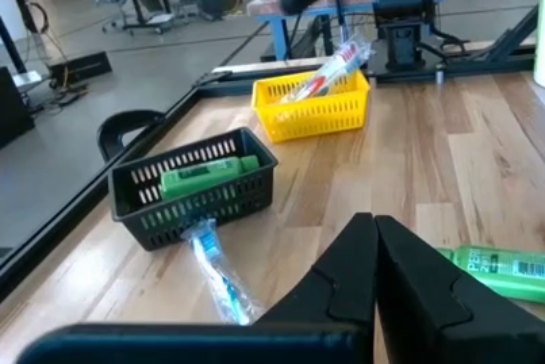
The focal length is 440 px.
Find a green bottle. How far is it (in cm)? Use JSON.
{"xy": [190, 180], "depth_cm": 43.5}
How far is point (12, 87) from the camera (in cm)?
314.1
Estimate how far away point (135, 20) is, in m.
5.17
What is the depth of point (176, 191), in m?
0.43
